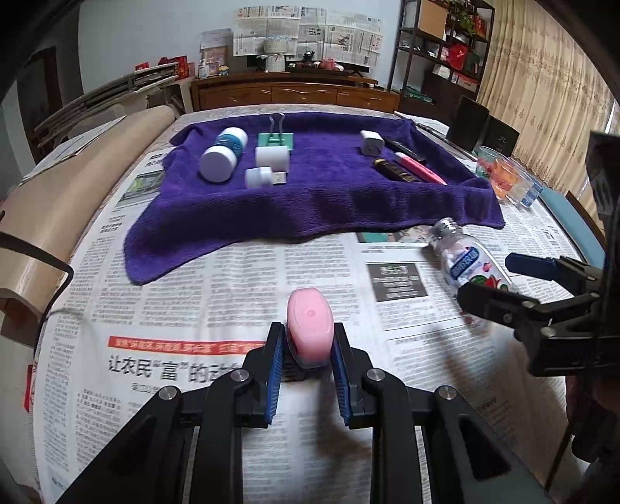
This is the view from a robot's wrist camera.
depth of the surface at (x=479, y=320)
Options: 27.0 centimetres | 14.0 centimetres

14.0 centimetres

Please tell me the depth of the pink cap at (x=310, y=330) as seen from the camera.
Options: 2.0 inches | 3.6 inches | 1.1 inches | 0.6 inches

3.6 inches

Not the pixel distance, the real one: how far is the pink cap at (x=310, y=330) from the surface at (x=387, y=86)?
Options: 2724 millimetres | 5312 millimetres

2724 millimetres

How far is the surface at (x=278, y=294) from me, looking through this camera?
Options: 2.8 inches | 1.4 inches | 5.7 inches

5.7 inches

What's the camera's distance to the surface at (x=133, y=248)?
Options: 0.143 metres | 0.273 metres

0.143 metres

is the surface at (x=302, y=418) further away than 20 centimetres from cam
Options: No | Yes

No

